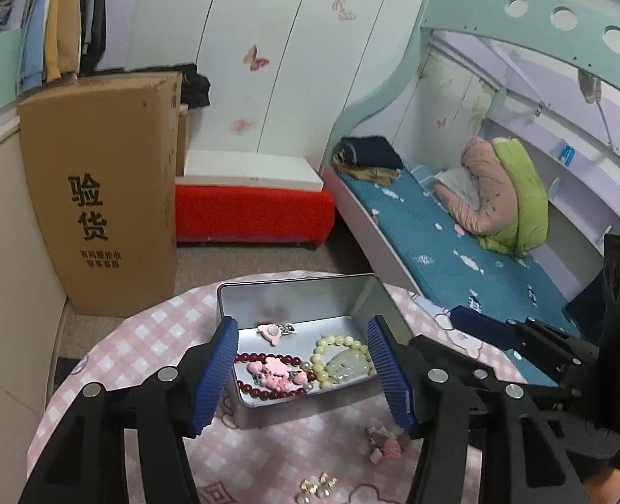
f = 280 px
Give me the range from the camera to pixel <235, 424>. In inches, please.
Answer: approx. 6.9 inches
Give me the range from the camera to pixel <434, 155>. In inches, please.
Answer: approx. 67.2 inches
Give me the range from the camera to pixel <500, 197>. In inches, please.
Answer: approx. 44.3 inches
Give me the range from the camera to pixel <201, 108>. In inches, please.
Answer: approx. 44.9 inches
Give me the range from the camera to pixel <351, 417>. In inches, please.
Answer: approx. 8.1 inches
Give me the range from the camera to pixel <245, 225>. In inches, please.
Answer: approx. 49.3 inches
